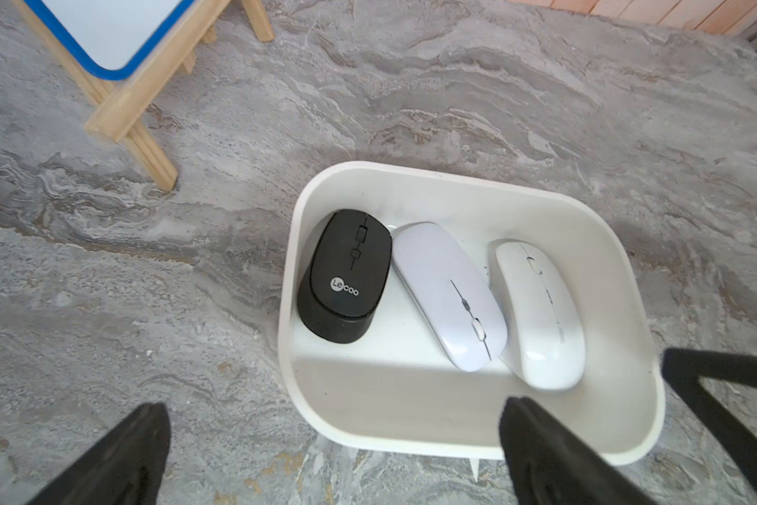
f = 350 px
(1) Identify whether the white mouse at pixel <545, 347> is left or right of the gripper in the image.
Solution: In this image, the white mouse at pixel <545, 347> sits on the gripper's right.
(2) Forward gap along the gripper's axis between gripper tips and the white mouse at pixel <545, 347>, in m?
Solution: Counting only the direction the gripper points, the white mouse at pixel <545, 347> is ahead of the jaw tips by 0.121 meters.
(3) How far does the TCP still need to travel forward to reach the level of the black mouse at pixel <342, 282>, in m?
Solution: Counting only the direction the gripper points, the black mouse at pixel <342, 282> is ahead of the jaw tips by 0.135 meters.
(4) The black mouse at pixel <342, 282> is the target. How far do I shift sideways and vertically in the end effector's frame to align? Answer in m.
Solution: In the tool frame, pointing the fingers straight at the black mouse at pixel <342, 282> calls for a shift of 0.005 meters to the right and 0.063 meters down.
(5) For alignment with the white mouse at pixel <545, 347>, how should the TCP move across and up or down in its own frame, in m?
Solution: In the end effector's frame, pointing the fingers straight at the white mouse at pixel <545, 347> calls for a shift of 0.150 meters to the right and 0.107 meters down.
